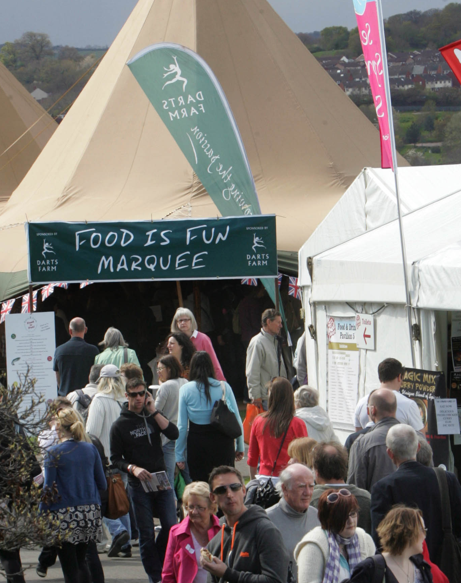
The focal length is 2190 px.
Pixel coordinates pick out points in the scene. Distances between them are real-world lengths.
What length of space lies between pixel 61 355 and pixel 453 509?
13644mm

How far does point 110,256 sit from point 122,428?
34.9 ft

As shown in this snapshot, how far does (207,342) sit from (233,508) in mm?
13365

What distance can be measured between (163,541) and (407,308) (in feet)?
14.7

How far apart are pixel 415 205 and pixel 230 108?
198 inches

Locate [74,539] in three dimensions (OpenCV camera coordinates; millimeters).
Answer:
(-1107, 1763, 15490)

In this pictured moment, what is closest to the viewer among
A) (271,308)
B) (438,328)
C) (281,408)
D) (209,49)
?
(281,408)

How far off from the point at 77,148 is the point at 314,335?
560 inches

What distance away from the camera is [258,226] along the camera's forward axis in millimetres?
27320

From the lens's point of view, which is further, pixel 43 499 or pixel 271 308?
pixel 271 308

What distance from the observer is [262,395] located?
24.3 m

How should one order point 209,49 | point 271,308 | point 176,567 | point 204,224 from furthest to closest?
point 209,49
point 271,308
point 204,224
point 176,567

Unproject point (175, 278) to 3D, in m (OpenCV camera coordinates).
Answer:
(-0.71, -0.16, 28.05)

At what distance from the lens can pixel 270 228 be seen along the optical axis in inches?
1075

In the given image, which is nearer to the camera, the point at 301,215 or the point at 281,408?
the point at 281,408

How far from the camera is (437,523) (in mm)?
12138

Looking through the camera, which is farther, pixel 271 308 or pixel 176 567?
pixel 271 308

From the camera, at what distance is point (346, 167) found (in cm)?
3963

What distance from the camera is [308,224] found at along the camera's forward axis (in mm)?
36010

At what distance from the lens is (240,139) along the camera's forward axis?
87.0ft

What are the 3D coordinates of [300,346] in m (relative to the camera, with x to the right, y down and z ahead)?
(0.91, 0.72, 28.48)

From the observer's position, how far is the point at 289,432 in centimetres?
1586

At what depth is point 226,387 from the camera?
1858cm
